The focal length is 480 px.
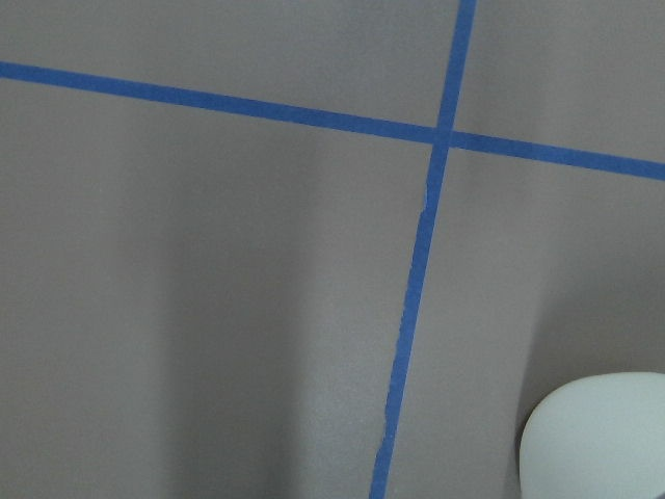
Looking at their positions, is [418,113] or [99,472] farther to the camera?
[99,472]

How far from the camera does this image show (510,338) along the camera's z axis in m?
0.308

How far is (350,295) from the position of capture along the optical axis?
309mm

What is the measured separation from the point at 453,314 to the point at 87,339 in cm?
24.1

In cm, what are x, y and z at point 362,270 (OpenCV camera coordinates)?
(1.8, 1.5, 30.7)

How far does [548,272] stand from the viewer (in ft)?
0.992

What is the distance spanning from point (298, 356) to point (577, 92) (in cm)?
23.8

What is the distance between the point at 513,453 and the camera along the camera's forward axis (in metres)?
0.316

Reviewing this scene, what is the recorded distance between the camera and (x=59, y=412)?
0.326 meters

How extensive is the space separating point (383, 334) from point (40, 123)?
0.846 ft

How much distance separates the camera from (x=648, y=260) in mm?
299

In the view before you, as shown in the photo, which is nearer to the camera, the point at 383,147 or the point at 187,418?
the point at 383,147

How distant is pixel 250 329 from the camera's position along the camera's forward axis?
0.314m

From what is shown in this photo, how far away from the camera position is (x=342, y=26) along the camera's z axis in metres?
0.291

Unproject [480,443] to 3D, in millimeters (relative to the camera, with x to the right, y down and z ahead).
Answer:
(97, 129, 316)

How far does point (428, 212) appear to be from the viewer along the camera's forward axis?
0.301 meters

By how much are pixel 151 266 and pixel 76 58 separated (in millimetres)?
138

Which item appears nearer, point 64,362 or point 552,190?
point 552,190

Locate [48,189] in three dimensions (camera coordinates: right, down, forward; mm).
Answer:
(-184, -38, 309)

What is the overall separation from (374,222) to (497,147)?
88mm

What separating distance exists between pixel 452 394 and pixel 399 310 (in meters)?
0.066
